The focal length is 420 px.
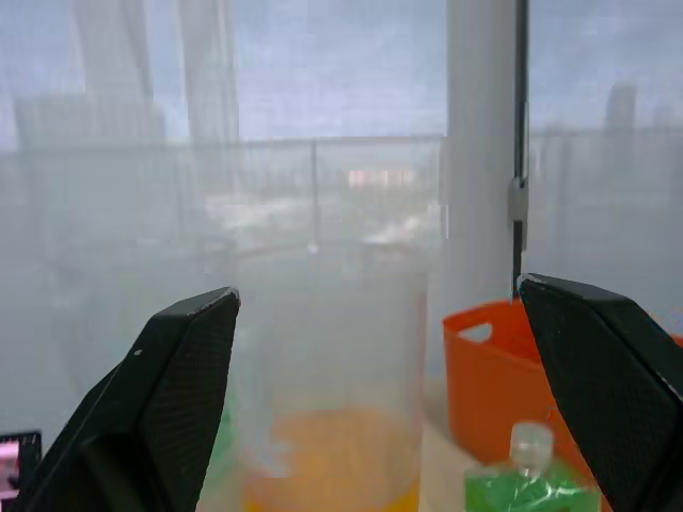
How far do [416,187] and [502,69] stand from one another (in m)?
0.24

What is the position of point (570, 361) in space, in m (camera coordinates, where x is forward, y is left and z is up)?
(0.081, -0.045, -0.020)

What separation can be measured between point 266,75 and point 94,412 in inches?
26.84

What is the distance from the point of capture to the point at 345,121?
2.288ft

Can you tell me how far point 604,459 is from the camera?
7.2 cm

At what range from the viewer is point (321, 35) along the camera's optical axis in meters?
0.66

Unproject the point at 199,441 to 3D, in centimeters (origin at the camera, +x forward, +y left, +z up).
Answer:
(7.4, 2.5, -3.2)

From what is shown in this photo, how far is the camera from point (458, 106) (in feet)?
2.37

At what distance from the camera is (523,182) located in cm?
75.6

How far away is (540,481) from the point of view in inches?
12.41

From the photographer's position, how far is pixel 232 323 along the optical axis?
0.10 m

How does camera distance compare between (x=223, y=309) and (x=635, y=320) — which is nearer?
(x=635, y=320)

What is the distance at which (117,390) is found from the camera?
6.1 centimetres

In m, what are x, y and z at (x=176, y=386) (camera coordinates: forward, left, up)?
(0.067, 0.026, -0.021)

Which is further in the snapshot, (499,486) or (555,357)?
(499,486)

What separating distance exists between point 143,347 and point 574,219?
0.90m

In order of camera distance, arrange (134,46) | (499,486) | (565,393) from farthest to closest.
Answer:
(134,46), (499,486), (565,393)

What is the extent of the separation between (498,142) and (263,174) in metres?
0.42

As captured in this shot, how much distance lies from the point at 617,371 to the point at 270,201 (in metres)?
0.66

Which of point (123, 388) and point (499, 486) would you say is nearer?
point (123, 388)

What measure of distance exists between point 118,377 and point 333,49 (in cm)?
69.8

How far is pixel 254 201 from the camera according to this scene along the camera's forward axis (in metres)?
0.69

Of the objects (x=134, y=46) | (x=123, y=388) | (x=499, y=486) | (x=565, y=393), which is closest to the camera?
(x=123, y=388)
